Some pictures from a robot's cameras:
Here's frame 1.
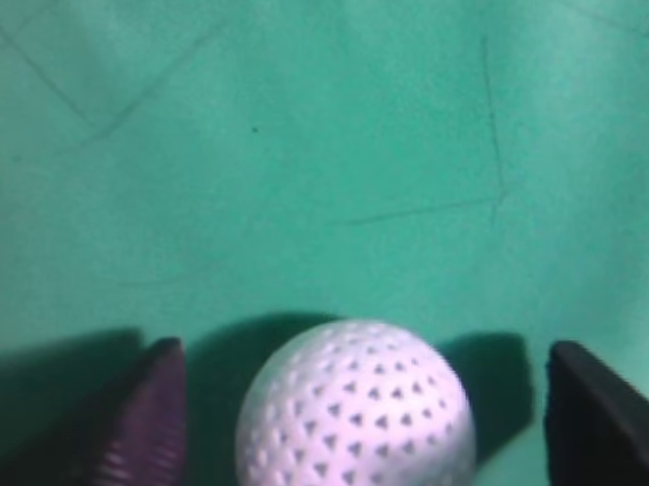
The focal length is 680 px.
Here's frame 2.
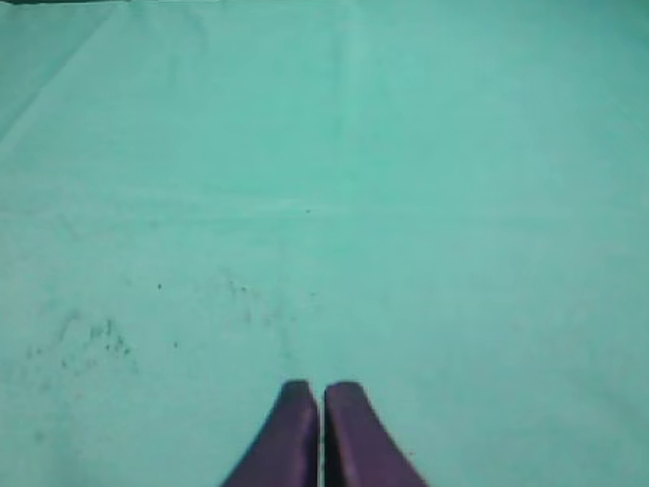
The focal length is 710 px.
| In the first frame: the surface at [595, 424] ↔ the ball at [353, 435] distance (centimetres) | 3.4 |
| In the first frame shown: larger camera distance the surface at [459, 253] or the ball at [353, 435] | surface at [459, 253] |
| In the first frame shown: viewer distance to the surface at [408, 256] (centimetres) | 13.7 |
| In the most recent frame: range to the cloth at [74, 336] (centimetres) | 32.7 |
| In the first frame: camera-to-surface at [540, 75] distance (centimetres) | 12.7 |
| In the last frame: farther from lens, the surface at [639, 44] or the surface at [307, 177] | surface at [639, 44] |
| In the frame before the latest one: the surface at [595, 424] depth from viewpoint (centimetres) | 9.1 |
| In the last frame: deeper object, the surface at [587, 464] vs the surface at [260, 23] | surface at [260, 23] |
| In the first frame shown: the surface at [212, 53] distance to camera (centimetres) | 13.1 |
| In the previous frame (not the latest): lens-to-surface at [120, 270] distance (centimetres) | 14.1 |
